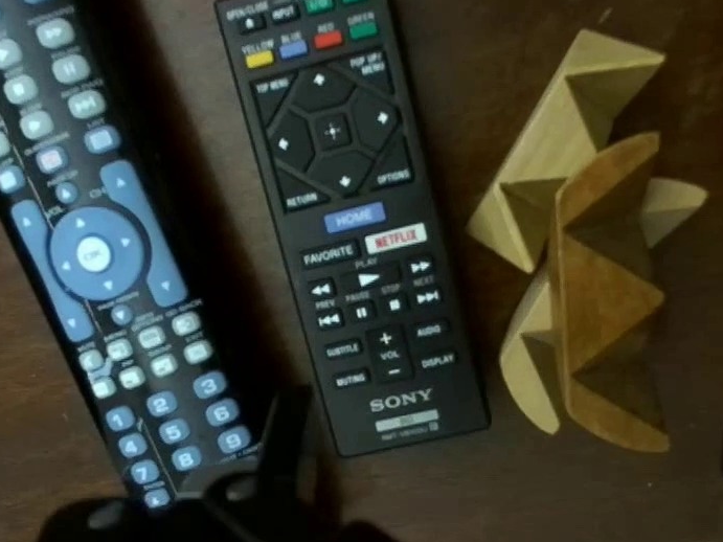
[request] Tell me if the surface at <273, 290> is farther away than the surface at <595, 218>. Answer in JSON.
[reply] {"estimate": true}
[request] How much distance separates the camera from the big remote seen at <93, 254> in cm? Answer in JSON.
[reply] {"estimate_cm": 20.6}
[request] closer to camera: the small remote seen at <352, 210> or the surface at <590, 231>? Answer in JSON.
[reply] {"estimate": "surface at <590, 231>"}
[request] Which would the camera see as farther away: the surface at <639, 145> or the surface at <477, 324>? Answer in JSON.
[reply] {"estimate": "surface at <477, 324>"}
[request] depth from camera for the surface at <704, 234>
(in cm) Answer in JSON.
[reply] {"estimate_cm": 21.6}
[request] How far into the scene is the surface at <567, 324>, counting from the camera in cm? Answer in JSON.
[reply] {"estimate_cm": 17.6}
[request] what's the real distance the big remote seen at <93, 254> to the surface at <595, 218>
(in cm) Answer in JSON.
[reply] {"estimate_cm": 12.9}
